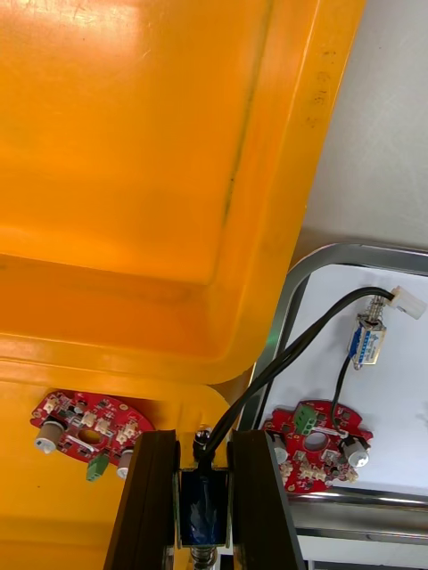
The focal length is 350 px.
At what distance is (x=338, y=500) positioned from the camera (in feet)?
0.994

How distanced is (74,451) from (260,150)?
0.263m

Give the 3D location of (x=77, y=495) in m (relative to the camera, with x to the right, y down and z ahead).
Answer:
(-0.113, 0.193, 0.305)

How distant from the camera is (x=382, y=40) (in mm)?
166

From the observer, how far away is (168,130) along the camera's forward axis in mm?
180

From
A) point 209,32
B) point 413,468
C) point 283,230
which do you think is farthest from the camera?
point 413,468

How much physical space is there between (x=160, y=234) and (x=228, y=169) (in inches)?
2.09

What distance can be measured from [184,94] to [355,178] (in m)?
0.103

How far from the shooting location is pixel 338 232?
0.207 m

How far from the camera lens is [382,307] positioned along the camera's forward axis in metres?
0.225

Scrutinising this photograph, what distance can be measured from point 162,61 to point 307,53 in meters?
0.084

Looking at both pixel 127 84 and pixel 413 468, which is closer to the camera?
pixel 127 84

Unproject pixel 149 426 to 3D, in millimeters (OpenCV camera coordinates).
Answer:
(-40, 107, 249)

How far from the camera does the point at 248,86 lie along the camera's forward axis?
172 millimetres

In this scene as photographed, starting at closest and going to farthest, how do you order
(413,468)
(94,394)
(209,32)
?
(209,32) → (94,394) → (413,468)

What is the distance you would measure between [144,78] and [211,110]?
0.117 ft

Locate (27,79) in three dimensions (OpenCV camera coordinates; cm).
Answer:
(-8.7, -9.6, 16.8)

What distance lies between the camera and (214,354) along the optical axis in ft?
0.541

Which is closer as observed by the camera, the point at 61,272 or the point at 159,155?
the point at 159,155

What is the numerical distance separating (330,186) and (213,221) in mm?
68

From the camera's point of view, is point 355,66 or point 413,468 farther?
point 413,468

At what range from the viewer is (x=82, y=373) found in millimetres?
165

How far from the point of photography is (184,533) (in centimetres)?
9.1
